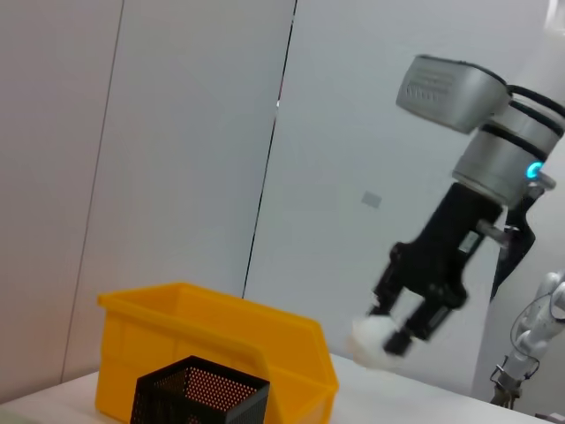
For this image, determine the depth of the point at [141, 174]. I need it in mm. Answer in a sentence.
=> The camera sees the point at [141, 174] at a depth of 653 mm.
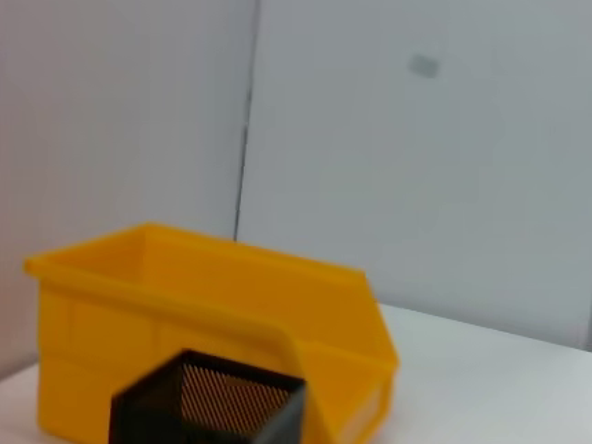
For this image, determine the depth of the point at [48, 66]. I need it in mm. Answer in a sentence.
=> The camera sees the point at [48, 66] at a depth of 624 mm.
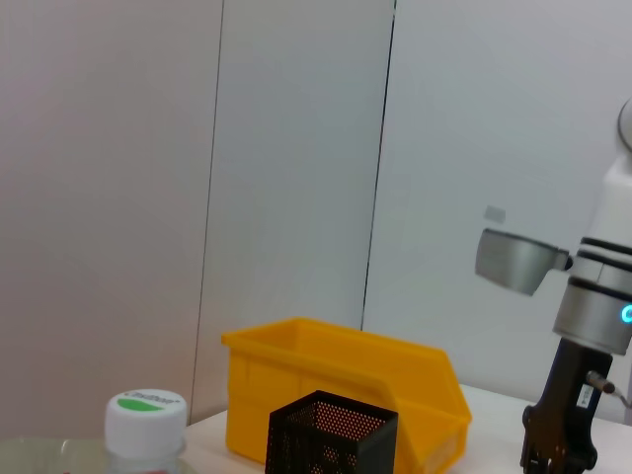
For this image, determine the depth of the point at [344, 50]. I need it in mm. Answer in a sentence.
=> The camera sees the point at [344, 50] at a depth of 858 mm.
